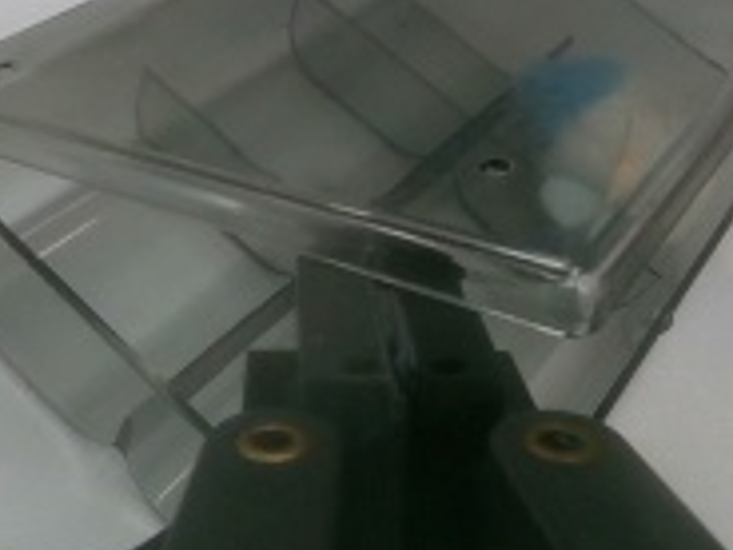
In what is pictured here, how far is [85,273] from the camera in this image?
188 mm

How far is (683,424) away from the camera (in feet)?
0.748

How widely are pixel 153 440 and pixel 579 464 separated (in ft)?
0.306

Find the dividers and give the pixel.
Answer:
[344, 45]

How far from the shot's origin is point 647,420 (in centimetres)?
22.5

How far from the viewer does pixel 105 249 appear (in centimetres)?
19.3

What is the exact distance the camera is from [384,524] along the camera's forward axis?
0.239 feet

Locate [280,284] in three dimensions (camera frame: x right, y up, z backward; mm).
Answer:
(-21, -2, -206)

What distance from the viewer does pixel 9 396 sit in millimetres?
167

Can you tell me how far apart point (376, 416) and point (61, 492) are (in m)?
0.108

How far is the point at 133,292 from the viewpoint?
189 millimetres

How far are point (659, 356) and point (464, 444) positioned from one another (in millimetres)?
175

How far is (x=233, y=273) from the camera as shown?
203 mm

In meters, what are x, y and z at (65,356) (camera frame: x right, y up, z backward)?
(-0.053, -0.014, -0.147)
